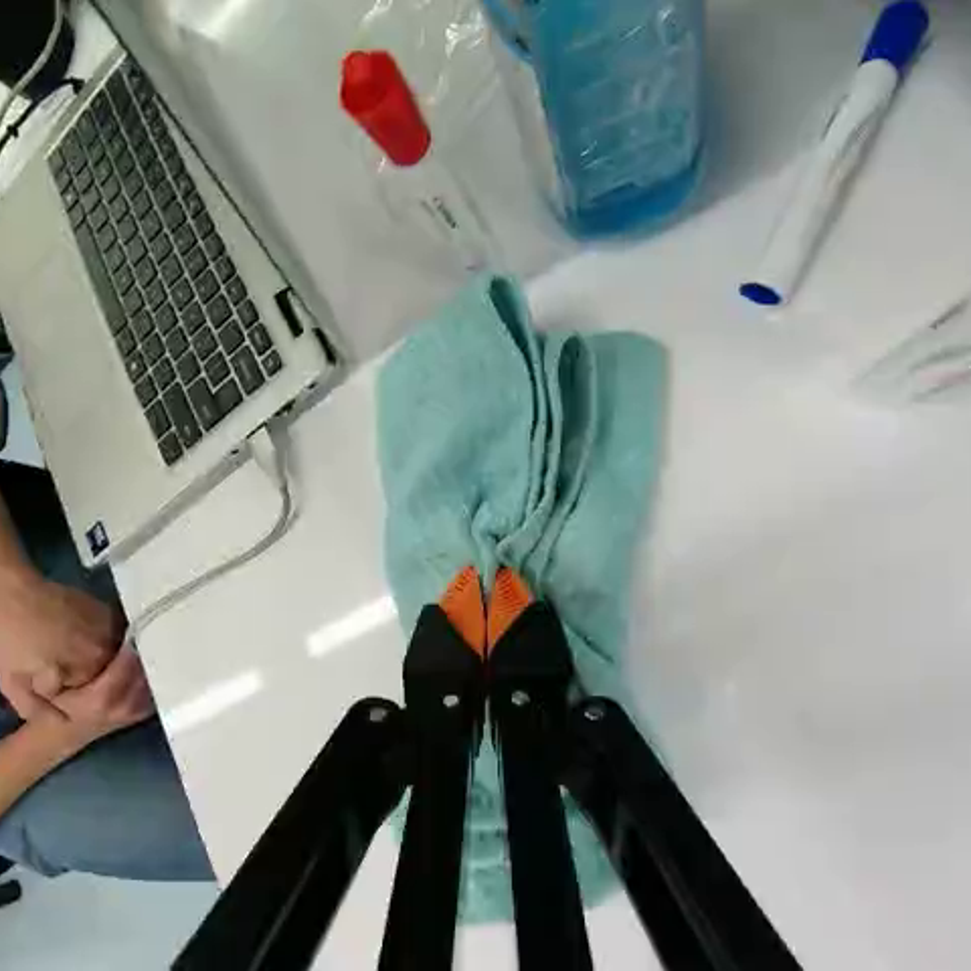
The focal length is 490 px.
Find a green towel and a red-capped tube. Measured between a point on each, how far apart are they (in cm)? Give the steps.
Green towel: pixel (431, 446), depth ≈ 19.1 cm
Red-capped tube: pixel (385, 110), depth ≈ 13.2 cm
Difference across the image ≈ 8.6 cm
Depth difference = 19.1 - 13.2 = 5.9 cm
Total distance = sqrt(difference across the image^2 + depth difference^2) = sqrt(8.6^2 + 5.9^2) = 10.4 cm
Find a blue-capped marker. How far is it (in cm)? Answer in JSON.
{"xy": [834, 172], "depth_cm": 17.9}
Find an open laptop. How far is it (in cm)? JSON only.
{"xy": [160, 266], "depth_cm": 30.1}
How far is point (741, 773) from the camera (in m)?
0.192
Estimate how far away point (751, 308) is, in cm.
19.9
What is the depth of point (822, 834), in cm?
18.2
